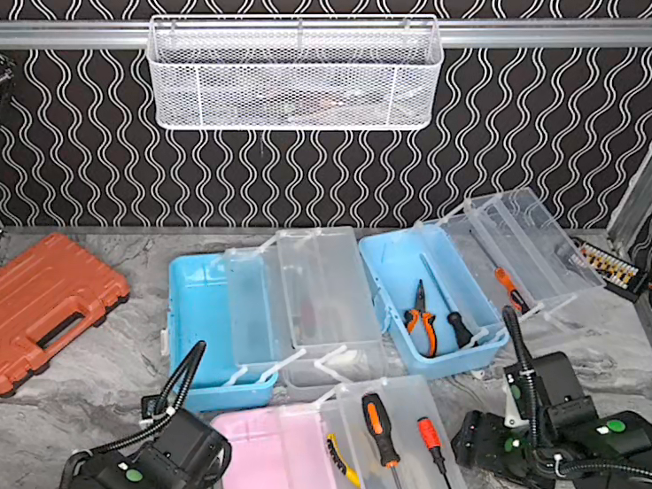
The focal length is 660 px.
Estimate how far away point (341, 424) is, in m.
0.836
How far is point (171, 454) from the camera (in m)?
0.670
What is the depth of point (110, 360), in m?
1.056
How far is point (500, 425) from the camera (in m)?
0.766
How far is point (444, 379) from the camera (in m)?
1.028
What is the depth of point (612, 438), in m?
0.590
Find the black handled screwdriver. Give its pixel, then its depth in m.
(462, 335), 1.041 m
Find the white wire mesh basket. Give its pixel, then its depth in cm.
(200, 71), 86.9 cm
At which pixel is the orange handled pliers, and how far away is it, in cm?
(422, 312), 109.5 cm
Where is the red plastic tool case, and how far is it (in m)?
(8, 327), 1.028 m
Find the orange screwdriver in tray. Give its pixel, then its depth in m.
(504, 278), 1.035 m
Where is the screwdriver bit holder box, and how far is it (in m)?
(620, 274), 1.137 m
